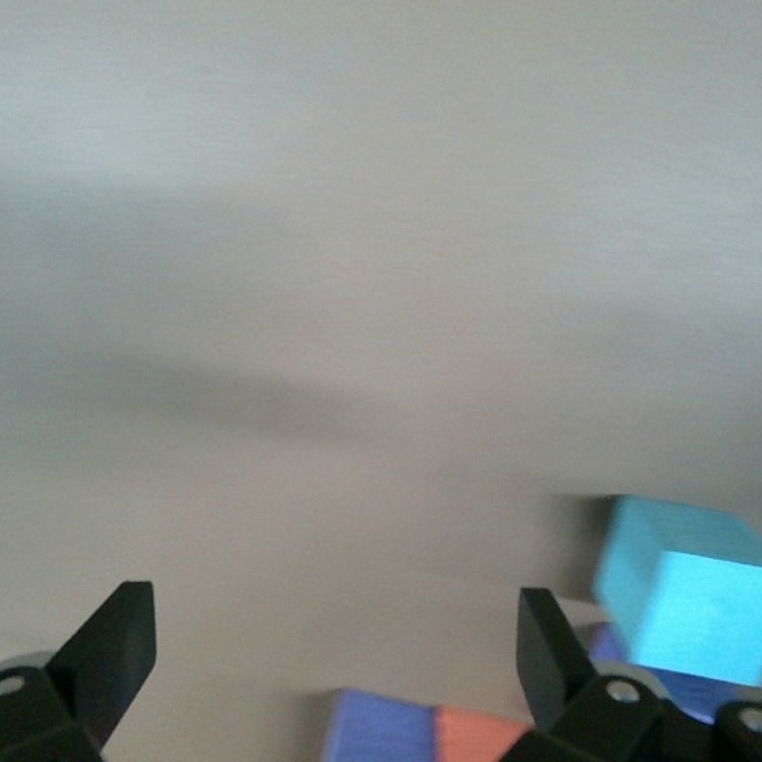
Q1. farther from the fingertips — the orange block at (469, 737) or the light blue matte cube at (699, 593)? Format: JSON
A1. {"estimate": "orange block"}

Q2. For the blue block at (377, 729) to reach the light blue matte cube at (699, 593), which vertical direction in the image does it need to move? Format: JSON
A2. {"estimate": "up"}

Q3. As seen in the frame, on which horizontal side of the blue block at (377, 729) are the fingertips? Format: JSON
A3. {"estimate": "left"}

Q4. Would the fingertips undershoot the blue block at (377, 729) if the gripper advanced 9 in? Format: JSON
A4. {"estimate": false}

